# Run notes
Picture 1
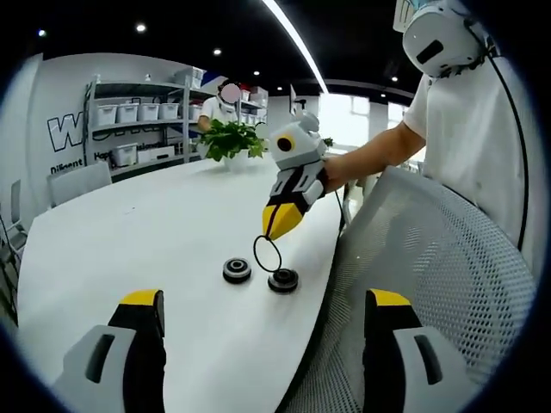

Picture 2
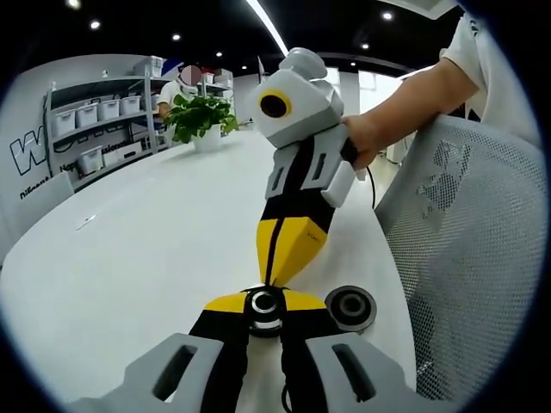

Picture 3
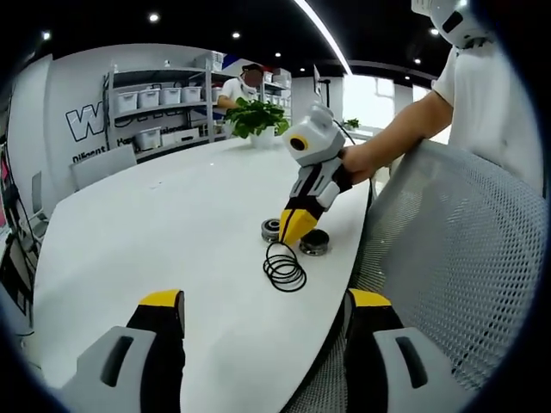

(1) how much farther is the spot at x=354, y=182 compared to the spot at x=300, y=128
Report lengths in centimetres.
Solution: 5.3
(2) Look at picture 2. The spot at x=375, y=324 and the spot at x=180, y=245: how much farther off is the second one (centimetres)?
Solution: 10.1
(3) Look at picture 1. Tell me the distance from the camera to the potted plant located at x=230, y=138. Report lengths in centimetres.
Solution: 91.4
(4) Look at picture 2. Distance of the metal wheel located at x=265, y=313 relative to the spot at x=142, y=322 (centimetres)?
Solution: 11.9
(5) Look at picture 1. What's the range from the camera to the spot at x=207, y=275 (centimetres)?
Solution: 26.3
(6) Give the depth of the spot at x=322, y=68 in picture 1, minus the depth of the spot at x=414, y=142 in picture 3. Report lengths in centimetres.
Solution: 320.7
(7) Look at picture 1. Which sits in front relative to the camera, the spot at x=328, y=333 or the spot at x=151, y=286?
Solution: spot at x=328, y=333
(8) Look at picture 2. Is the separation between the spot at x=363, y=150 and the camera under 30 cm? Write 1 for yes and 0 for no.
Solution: 1
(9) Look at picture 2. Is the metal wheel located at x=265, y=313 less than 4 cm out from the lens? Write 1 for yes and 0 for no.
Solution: 0
